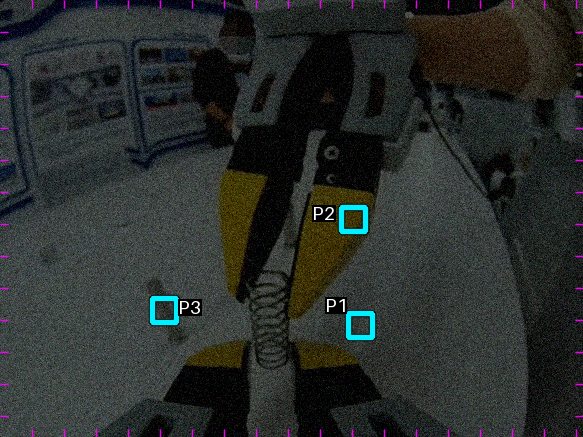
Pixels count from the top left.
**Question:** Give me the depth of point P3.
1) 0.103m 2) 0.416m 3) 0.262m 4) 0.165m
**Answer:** 4

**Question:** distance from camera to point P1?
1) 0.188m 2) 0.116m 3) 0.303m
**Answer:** 1

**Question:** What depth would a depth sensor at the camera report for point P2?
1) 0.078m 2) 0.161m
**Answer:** 1

